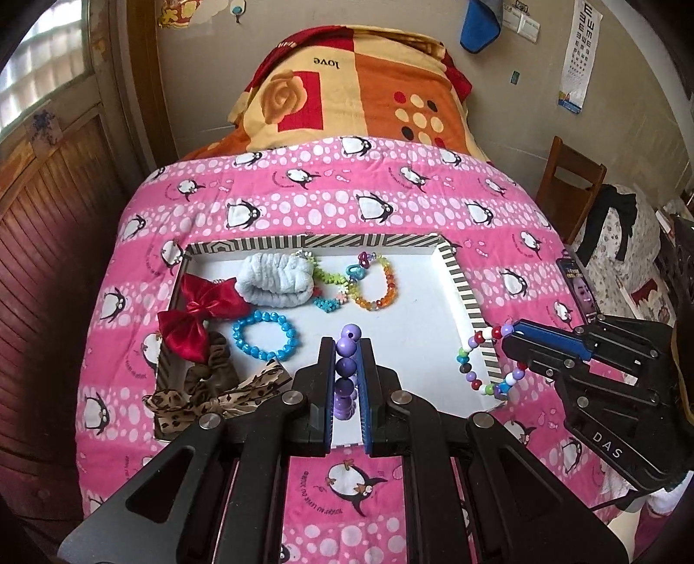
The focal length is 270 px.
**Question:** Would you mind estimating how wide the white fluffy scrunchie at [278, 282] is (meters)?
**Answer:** I'd say 0.079 m.

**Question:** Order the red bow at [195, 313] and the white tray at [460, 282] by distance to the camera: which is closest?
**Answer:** Pretty sure it's the red bow.

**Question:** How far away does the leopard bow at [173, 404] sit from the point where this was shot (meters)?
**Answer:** The leopard bow at [173, 404] sits about 0.167 m away.

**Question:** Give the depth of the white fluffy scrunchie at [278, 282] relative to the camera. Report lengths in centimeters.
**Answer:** Looks like 27.0 cm.

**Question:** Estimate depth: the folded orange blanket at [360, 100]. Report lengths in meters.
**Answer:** It's roughly 0.448 m from the lens.

